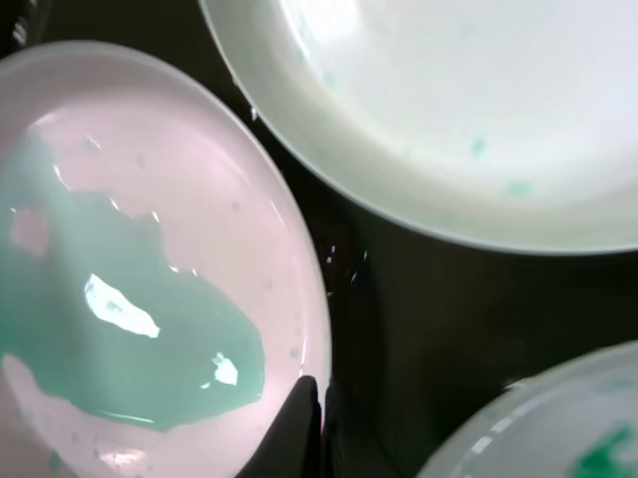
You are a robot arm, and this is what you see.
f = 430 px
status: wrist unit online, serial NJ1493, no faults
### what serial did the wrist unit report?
The wrist unit reported serial NJ1493.

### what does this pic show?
Looking down at three pale round dishes with green residue on a dark surface, with dark gripper tips at the bottom edge.

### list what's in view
three pale round dishes, green liquid, dark surface, dark gripper tips

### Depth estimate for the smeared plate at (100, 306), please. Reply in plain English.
Depth: 16.6 cm.

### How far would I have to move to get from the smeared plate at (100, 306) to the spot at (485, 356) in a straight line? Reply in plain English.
I get 13.9 cm.

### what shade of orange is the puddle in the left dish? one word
Green

